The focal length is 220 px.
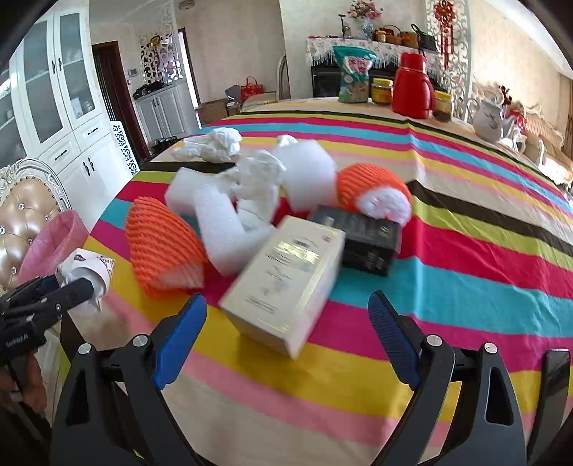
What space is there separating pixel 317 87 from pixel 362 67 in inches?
65.52

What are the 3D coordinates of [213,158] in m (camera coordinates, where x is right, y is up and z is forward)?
(-0.145, 0.151, 0.390)

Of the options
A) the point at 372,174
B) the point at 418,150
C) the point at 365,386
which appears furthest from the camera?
the point at 418,150

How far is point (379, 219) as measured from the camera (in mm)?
193

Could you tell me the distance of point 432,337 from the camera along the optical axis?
0.07 metres

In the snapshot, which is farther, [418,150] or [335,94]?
[335,94]

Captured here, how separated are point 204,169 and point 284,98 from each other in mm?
2717

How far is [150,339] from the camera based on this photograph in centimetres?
6.8

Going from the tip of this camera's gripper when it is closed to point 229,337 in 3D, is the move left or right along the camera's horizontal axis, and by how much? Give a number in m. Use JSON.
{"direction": "left", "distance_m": 0.051}

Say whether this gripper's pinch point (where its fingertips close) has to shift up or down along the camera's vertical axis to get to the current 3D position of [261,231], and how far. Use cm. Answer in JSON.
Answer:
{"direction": "up", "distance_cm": 4.1}

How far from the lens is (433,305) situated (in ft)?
0.54

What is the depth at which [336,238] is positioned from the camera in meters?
0.17

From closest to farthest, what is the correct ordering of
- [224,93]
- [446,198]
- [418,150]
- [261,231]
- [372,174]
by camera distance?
1. [261,231]
2. [372,174]
3. [446,198]
4. [418,150]
5. [224,93]

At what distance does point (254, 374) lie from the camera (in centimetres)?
14.4

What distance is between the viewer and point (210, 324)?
0.18 metres

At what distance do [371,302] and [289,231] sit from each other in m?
0.09

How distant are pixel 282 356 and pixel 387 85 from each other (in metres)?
0.87

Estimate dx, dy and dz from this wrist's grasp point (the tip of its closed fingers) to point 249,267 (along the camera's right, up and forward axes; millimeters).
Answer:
(-29, 15, 26)

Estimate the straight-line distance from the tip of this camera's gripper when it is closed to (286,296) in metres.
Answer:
0.009

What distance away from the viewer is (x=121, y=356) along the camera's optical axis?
55 mm

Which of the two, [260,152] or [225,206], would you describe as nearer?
[225,206]

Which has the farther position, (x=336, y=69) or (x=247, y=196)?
(x=336, y=69)

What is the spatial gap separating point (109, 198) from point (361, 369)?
6.835ft

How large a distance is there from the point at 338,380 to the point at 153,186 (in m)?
0.45

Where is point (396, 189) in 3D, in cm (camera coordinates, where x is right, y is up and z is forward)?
(10.5, 4.6, 19.5)

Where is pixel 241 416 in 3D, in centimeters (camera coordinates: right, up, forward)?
(-3.5, -13.1, 11.9)

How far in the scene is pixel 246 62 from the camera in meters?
2.97
